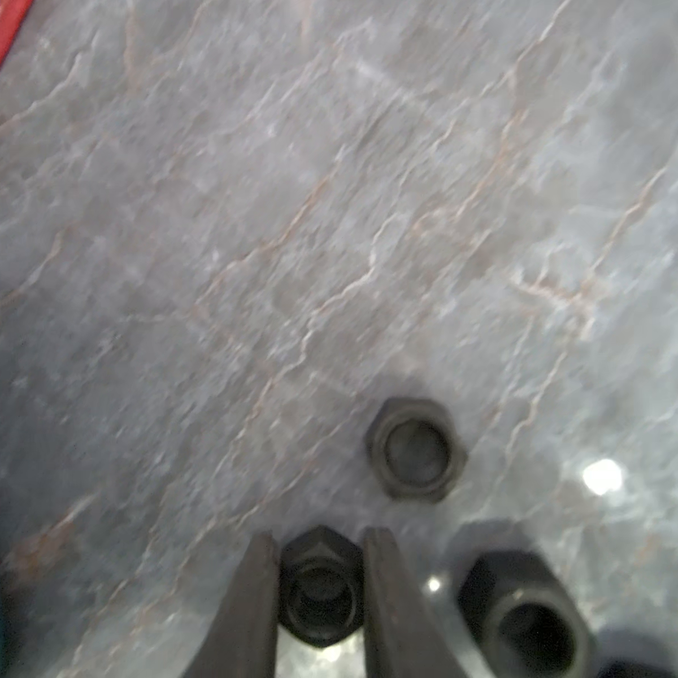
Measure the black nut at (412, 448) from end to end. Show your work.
Actual span ~ 2.4 cm
Edges: (366, 444), (466, 454)
Span in the image = sqrt((466 - 366)**2 + (454 - 444)**2) = 100 px
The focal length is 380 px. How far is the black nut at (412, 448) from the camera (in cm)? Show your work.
Depth = focal length * actual span / span in the image = 380 * 2.4 / 100 = 9.1 cm
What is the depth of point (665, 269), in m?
0.09
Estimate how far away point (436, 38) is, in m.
0.10
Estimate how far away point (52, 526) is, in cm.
10.9
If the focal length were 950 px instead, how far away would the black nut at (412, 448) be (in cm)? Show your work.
Depth = focal length * actual span / span in the image = 950 * 2.4 / 100 = 22.8 cm
